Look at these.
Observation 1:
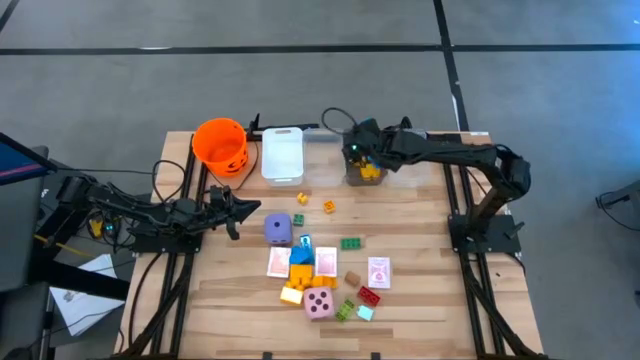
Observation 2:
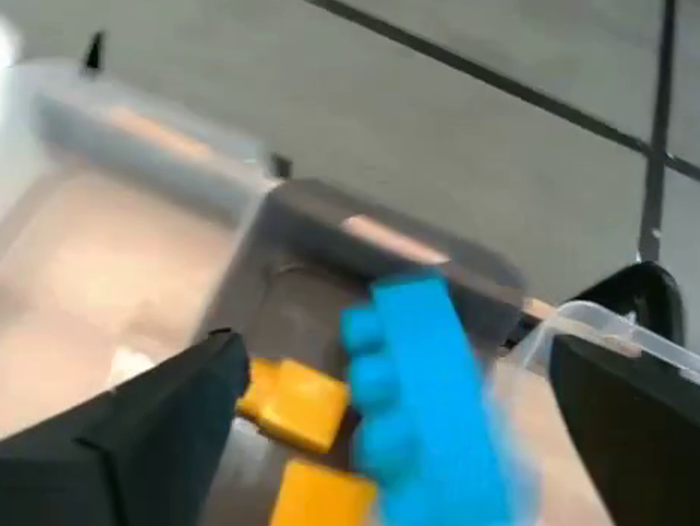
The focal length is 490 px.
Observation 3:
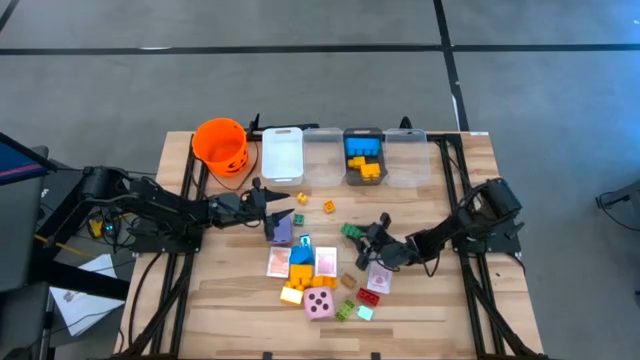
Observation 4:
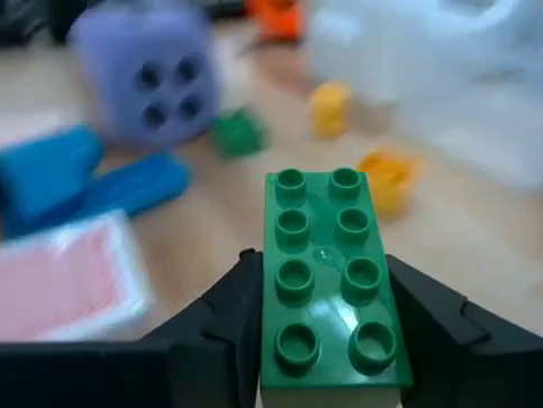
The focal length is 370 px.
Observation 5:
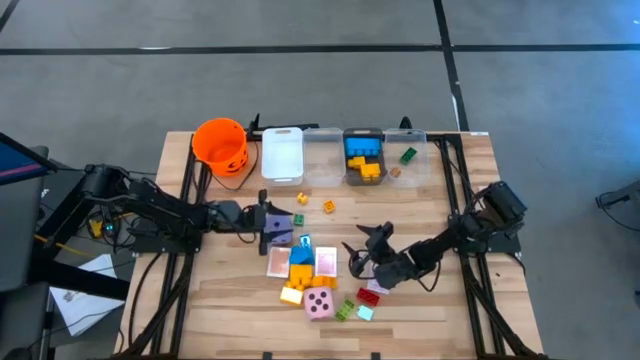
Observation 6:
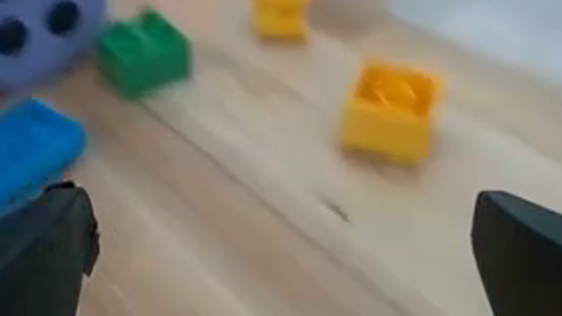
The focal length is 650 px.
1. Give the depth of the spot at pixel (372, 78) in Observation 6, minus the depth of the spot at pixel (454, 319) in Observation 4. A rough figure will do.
0.2 meters.
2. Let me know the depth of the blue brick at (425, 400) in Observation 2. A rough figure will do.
Roughly 0.2 meters.
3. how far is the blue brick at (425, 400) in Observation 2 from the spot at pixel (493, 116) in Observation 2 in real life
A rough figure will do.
Roughly 1.6 meters.
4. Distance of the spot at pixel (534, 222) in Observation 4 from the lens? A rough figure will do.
Roughly 0.2 meters.
